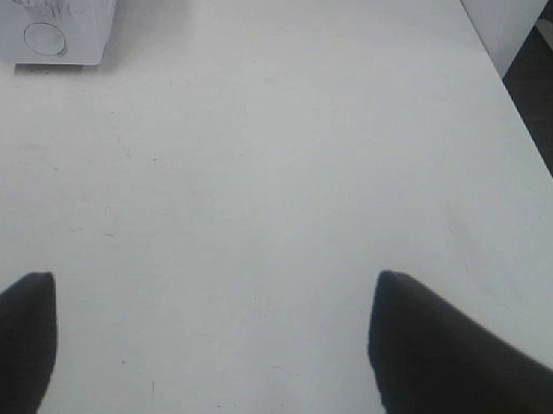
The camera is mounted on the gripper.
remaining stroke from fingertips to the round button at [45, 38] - 397 millimeters
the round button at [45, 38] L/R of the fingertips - left
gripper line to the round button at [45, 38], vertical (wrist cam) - up 7 millimeters
